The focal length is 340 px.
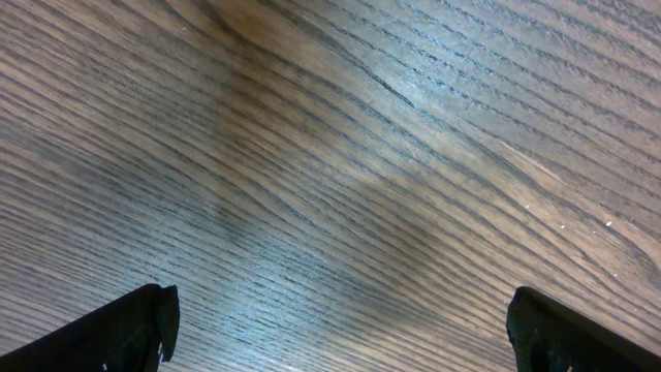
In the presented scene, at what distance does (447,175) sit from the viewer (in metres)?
0.12

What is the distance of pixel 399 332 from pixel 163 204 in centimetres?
10.8

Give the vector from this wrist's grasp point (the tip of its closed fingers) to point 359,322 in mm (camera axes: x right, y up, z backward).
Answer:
(13, -24, -46)

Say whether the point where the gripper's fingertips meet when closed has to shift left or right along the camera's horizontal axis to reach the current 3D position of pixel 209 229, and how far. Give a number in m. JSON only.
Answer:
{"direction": "left", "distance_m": 0.045}

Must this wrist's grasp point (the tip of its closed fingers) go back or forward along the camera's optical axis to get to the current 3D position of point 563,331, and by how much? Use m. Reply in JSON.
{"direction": "back", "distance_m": 0.025}

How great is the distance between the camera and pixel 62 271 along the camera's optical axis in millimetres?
124

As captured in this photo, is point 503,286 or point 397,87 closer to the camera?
point 397,87

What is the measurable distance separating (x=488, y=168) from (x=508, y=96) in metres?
0.03

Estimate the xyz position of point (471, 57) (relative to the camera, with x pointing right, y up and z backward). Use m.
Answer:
(0.047, 0.044, -0.113)

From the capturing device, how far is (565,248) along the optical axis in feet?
0.45

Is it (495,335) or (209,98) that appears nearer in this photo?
(209,98)

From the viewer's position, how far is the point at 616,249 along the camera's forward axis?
140 millimetres

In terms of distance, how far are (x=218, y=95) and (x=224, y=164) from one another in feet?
0.08

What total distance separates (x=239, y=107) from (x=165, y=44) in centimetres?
2.9

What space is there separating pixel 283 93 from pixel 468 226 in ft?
0.28

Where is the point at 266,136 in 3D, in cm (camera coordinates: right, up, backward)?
(-2.3, 1.7, -11.6)

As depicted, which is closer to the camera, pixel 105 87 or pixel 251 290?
pixel 105 87

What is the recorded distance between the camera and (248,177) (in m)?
0.12

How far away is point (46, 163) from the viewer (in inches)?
4.42

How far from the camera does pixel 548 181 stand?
12.9 centimetres

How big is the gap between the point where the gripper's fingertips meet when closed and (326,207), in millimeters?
39

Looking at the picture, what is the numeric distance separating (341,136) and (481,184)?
0.06 meters

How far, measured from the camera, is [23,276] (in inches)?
4.86

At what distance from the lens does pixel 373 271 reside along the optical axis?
13.4 cm

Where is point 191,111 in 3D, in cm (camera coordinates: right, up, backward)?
(-4.7, 2.5, -11.1)
